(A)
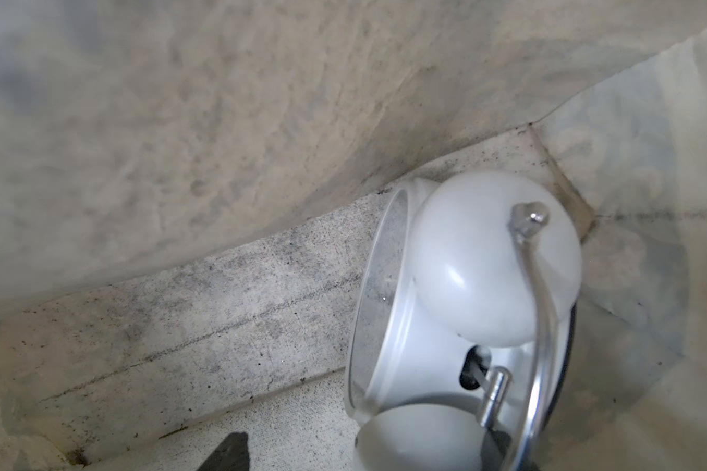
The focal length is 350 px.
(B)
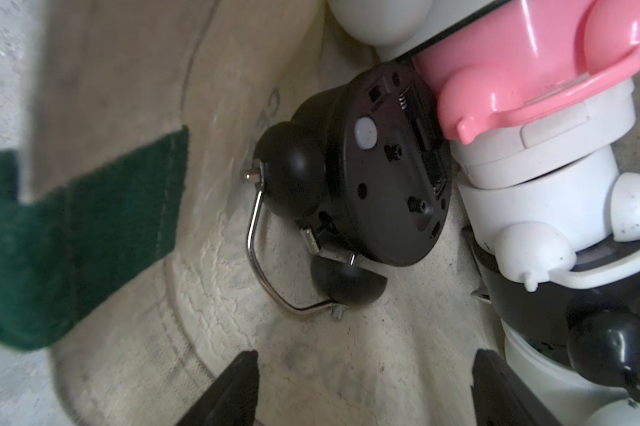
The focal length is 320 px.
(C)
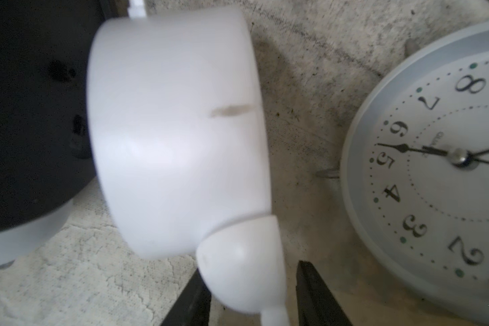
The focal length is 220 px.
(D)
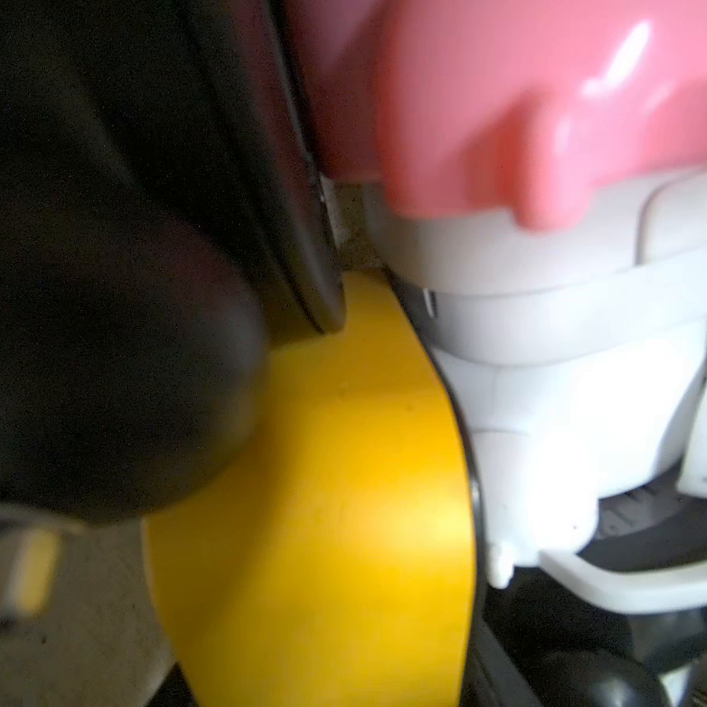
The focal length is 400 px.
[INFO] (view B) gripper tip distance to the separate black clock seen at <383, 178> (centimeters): 6.4
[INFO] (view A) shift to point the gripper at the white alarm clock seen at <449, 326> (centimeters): right 2.1 / up 2.8
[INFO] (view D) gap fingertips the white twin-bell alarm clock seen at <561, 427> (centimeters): 6.1
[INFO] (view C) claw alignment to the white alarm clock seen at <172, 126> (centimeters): left 2.2 / up 6.6
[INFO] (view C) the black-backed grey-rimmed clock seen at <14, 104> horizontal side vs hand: left
